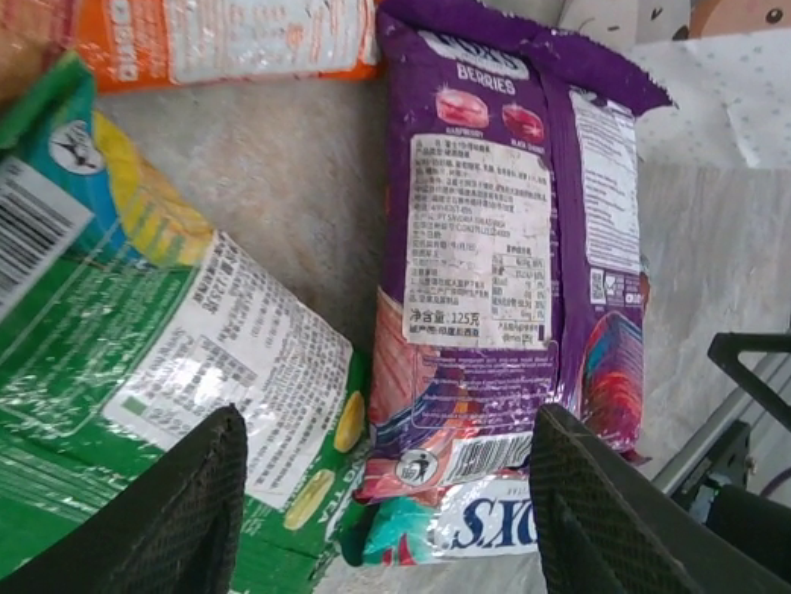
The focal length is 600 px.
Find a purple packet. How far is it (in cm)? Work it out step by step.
Position in the image: (512, 268)
Endpoints: (508, 466), (525, 20)
Size in pixels = sqrt((525 - 508)**2 + (466 - 20)**2) = 446 px
Real size ~ 13.9 cm
Distance = focal length * real size / size in pixels = 600 * 13.9 / 446 = 18.7 cm
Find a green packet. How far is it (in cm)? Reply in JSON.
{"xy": [81, 316], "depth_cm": 11.1}
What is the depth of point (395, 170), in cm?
17.3
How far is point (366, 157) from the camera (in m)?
0.20
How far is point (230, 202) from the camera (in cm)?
16.6
